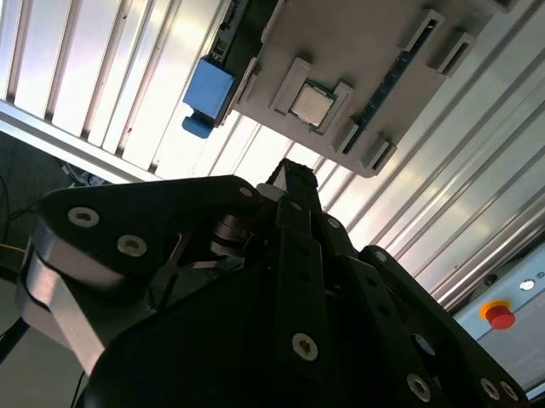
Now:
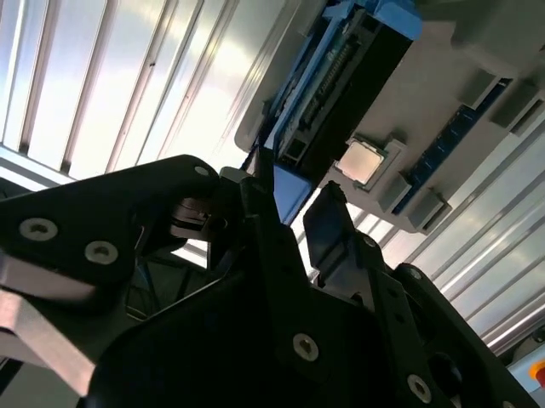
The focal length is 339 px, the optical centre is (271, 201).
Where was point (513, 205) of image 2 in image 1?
[458, 150]
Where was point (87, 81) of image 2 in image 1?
[66, 33]
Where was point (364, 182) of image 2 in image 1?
[317, 124]
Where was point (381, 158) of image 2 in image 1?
[330, 101]
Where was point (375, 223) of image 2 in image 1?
[333, 169]
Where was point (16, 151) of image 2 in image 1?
[4, 100]
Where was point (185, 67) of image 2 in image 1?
[153, 19]
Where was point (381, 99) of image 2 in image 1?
[329, 46]
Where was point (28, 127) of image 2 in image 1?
[13, 81]
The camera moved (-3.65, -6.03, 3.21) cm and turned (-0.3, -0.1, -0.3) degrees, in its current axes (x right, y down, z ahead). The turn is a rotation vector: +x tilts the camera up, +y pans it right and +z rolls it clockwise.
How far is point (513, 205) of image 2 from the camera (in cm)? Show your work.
Match in image 1: (458, 150)
Lens distortion: small
Corrected for the turn = (458, 150) rotated by (0.3, 0.1, 0.3) degrees = (459, 149)
Parallax in y = 149 - 205 = -56 px
Pixels from centre = 149 - 201 = -52 px
Depth = (focal length * move down - pixels from centre * move ahead) / parallax = (339 * (-6.03) - (-52) * 3.21) / (-56) = (-2044.17 - (-166.92)) / (-56) = -1877.25 / (-56) = 33.5 cm
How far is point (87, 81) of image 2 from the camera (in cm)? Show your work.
Match in image 1: (66, 33)
Lens distortion: small
Corrected for the turn = (66, 33) rotated by (0.3, 0.1, 0.3) degrees = (67, 30)
Parallax in y = 30 - 81 = -51 px
Pixels from centre = 30 - 201 = -171 px
Depth = (focal length * move down - pixels from centre * move ahead) / parallax = (339 * (-6.03) - (-171) * 3.21) / (-51) = (-2044.17 - (-548.91)) / (-51) = -1495.26 / (-51) = 29.3 cm
